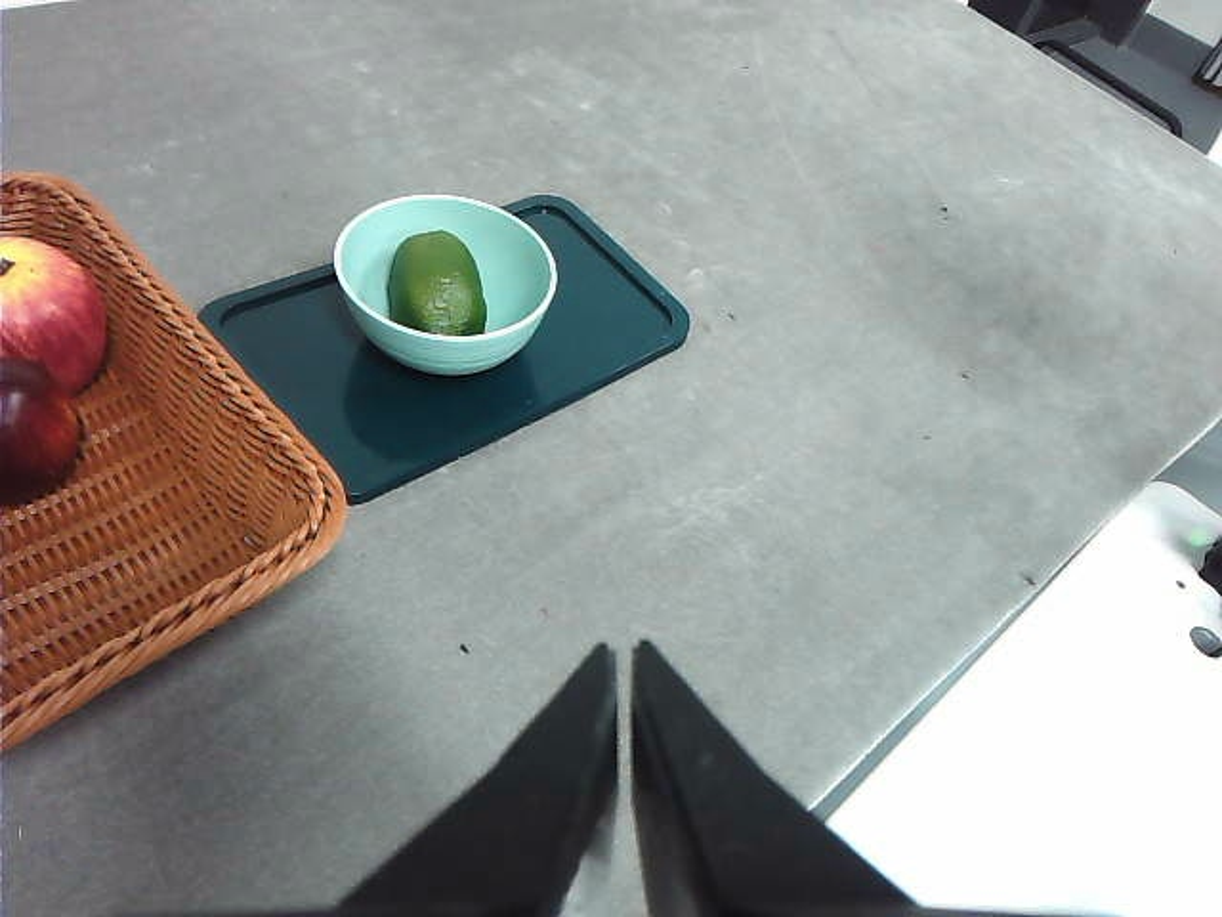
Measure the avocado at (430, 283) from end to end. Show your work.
True span ≈ 5.1 cm
Opposite edges: (388, 283), (480, 283)
Span in the image = 480 - 388 = 92 px
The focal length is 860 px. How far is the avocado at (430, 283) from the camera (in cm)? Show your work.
Distance = focal length · true span / span in the image = 860 · 5.1 / 92 = 47.7 cm
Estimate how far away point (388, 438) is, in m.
0.470
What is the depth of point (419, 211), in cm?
51.0
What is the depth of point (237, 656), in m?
0.385
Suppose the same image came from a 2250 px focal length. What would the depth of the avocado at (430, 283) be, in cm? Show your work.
Distance = focal length · true span / span in the image = 2250 · 5.1 / 92 = 124.7 cm
